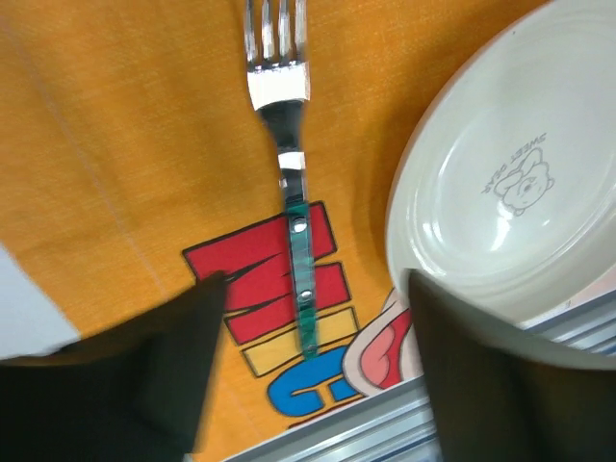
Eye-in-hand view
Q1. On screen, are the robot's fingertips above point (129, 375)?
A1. Yes

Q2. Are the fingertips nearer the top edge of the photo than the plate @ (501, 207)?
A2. No

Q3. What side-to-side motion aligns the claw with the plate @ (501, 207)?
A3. 4.4 in to the right

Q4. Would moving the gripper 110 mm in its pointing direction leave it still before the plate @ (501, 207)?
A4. No

